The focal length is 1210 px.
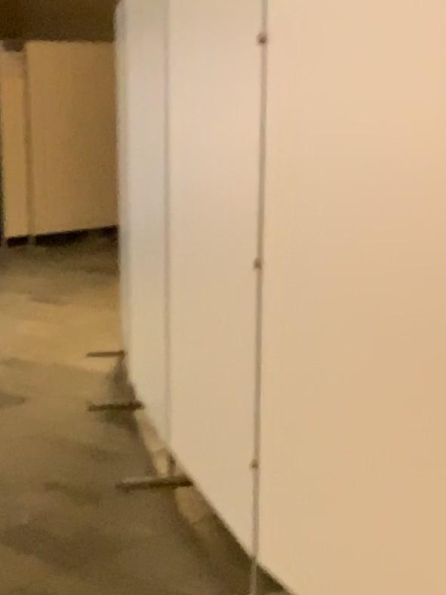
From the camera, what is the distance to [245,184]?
3.70 meters

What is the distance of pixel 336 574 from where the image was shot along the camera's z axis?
3.15 m

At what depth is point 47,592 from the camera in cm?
369

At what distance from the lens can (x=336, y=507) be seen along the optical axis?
3111 mm

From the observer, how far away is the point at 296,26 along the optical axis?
3159 millimetres

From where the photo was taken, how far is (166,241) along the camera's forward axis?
426 centimetres

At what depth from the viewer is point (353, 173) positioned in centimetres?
292

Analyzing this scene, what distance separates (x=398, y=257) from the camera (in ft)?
9.02
